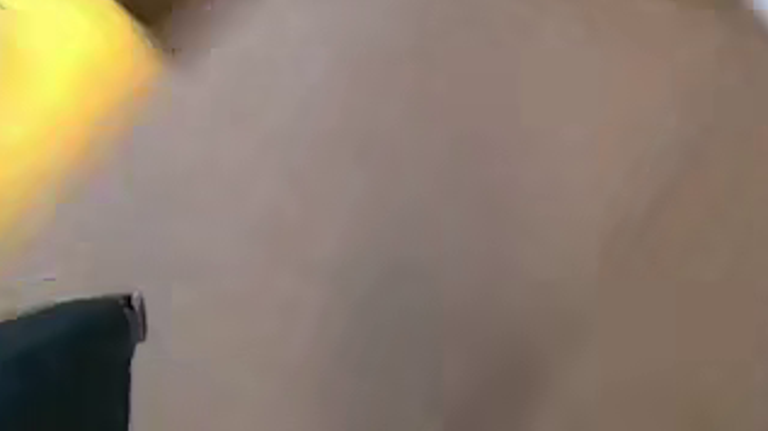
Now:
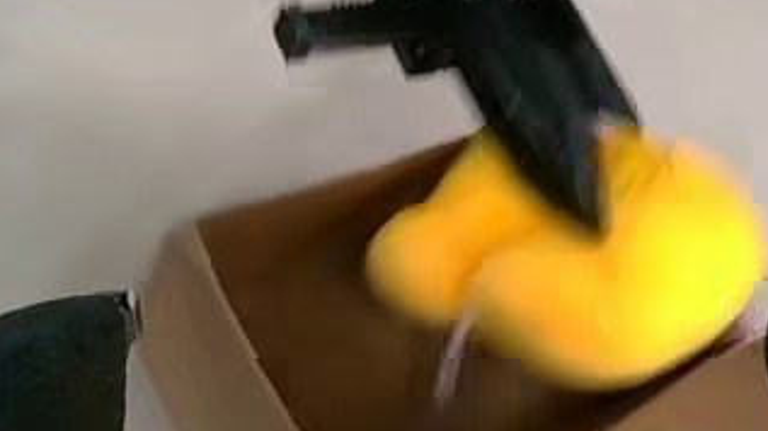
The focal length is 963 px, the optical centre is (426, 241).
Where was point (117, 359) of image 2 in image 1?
on the gripper
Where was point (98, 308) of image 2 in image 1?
on the gripper
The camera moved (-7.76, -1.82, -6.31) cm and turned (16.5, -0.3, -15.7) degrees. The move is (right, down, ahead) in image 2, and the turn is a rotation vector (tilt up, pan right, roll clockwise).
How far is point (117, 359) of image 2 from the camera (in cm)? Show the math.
Same point in image 1: it moves with the camera, so can't triangulate
Depth ≈ 9.7 cm
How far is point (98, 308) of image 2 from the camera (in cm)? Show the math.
Same point in image 1: it moves with the camera, so can't triangulate
Depth ≈ 9.6 cm
